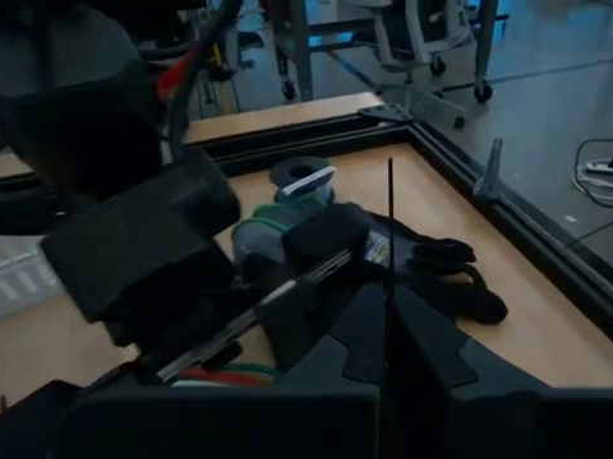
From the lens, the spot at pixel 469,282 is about 318 mm away.
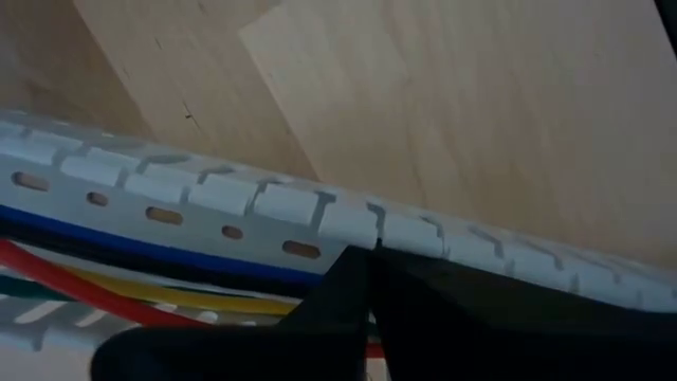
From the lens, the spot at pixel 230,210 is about 95 mm away.
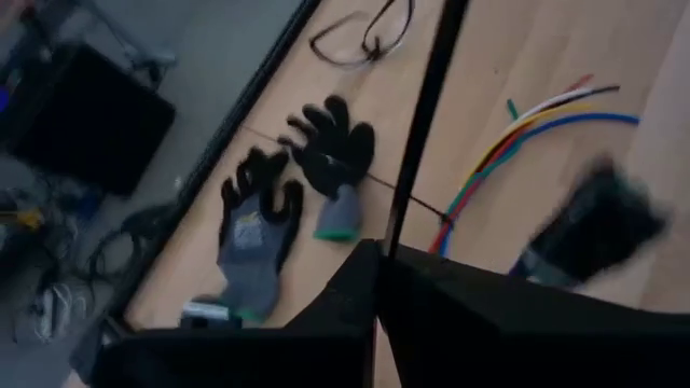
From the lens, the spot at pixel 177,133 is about 2025 mm away.
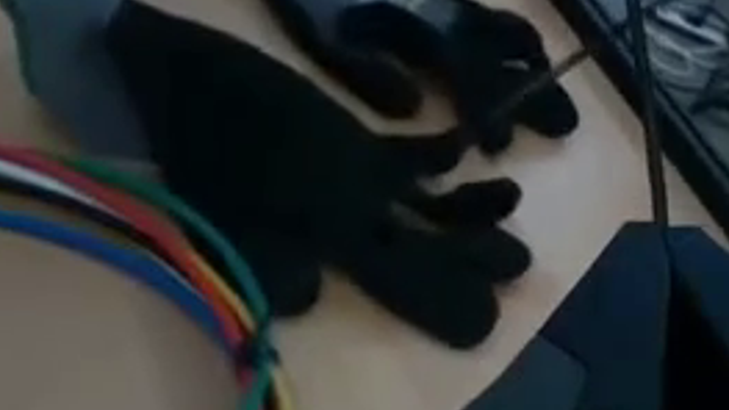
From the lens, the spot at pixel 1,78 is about 395 mm away.
